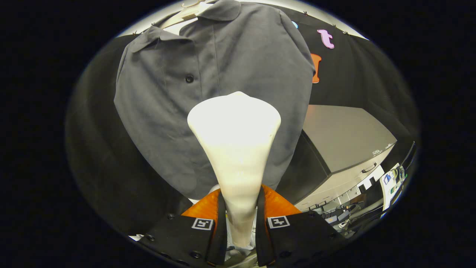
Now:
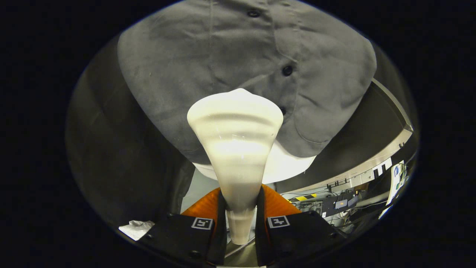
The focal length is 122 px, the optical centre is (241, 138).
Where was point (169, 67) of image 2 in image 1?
[162, 143]
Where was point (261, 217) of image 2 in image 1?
on the gripper
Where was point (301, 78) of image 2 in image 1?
hidden
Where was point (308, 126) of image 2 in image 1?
hidden
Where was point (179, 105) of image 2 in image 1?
[170, 160]
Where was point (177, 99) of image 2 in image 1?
[168, 158]
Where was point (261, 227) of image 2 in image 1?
on the gripper
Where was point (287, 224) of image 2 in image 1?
on the gripper
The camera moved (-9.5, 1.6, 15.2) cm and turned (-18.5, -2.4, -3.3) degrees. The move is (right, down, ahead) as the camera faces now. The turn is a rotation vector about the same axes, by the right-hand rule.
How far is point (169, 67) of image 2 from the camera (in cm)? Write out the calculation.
In image 1: (162, 143)
Lens distortion: too large to triangulate
Depth ≈ 10.0 cm
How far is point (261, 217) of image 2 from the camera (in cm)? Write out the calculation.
In image 1: it moves with the camera, so can't triangulate
Depth ≈ 7.3 cm
